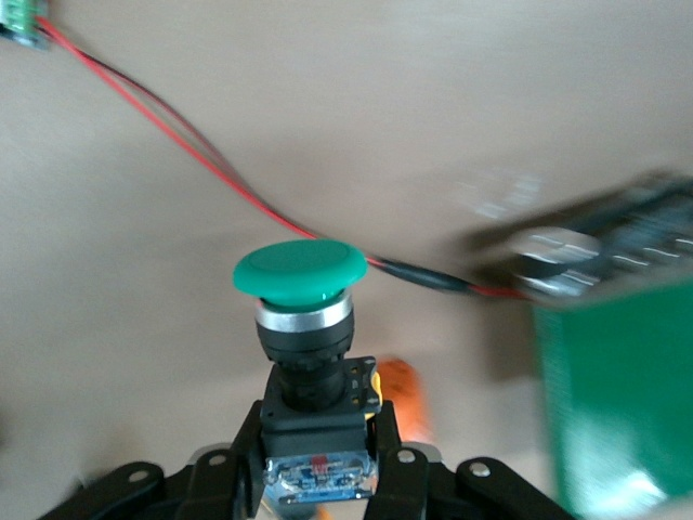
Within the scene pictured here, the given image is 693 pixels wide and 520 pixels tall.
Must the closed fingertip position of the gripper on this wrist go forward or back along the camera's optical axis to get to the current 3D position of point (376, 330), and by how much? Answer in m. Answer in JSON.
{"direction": "forward", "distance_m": 0.099}

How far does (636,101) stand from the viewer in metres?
0.22

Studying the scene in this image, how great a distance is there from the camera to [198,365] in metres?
0.26

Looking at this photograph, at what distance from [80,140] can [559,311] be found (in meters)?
0.24

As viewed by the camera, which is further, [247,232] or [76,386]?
[76,386]

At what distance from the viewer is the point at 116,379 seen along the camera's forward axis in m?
0.26

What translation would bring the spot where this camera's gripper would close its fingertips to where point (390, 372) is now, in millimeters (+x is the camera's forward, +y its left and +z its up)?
(91, -35, -3)

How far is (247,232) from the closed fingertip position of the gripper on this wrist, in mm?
114

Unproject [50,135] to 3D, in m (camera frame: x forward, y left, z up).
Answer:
(0.205, 0.147, 0.063)

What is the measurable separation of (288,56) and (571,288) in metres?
0.17

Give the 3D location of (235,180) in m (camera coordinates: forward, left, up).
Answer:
(0.220, 0.060, 0.044)

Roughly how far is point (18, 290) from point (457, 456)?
306 millimetres

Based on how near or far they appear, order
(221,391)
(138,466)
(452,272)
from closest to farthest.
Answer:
1. (138,466)
2. (452,272)
3. (221,391)

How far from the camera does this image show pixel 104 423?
0.28 metres

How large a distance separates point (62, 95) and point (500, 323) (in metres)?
0.27

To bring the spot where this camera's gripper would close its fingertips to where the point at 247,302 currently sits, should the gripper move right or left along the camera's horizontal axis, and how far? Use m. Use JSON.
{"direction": "left", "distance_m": 0.050}

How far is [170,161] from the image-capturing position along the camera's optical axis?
0.701ft

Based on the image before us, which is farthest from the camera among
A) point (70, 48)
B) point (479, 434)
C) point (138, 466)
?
point (479, 434)

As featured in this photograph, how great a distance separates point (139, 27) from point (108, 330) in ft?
0.55

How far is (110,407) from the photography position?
27.1cm

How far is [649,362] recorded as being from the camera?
20.2cm

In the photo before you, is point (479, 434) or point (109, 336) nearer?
point (109, 336)

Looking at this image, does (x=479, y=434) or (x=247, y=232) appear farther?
(x=479, y=434)

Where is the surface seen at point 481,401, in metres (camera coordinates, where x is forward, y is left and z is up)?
(0.291, -0.092, -0.095)

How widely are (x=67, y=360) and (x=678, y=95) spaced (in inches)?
14.86

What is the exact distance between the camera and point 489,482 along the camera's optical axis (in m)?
0.10

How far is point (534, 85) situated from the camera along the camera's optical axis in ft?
0.70
